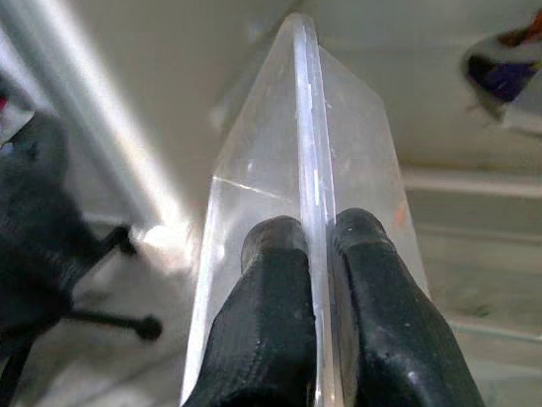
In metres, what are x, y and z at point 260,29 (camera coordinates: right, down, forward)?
(-0.009, -0.149, 0.339)

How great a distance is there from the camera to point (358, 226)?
0.083 meters

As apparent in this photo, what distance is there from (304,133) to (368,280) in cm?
5.1

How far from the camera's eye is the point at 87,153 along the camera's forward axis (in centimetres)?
22.7

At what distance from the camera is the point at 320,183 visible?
9.7 cm

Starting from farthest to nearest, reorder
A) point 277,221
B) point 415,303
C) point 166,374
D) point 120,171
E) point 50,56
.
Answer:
point 166,374
point 120,171
point 50,56
point 277,221
point 415,303

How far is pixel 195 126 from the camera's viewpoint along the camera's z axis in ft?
0.886

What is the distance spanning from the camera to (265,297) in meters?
0.062

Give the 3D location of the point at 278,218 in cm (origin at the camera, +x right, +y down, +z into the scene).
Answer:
(0.2, 0.3, 8.8)

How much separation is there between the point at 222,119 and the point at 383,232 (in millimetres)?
234

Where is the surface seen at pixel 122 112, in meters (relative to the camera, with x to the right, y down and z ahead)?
(-0.078, -0.048, 0.213)

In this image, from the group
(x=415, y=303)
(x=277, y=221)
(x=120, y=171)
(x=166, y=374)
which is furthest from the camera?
(x=166, y=374)

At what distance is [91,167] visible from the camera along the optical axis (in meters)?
0.233

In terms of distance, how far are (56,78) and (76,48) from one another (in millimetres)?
20

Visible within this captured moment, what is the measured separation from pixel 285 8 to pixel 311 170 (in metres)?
0.328

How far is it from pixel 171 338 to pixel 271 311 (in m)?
0.968

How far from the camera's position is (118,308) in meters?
1.038

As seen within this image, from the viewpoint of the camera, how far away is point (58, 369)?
3.138 feet

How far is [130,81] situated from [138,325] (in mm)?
827

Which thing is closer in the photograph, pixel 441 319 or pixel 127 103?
pixel 441 319

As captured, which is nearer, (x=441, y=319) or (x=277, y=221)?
(x=441, y=319)

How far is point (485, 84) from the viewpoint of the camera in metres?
0.297
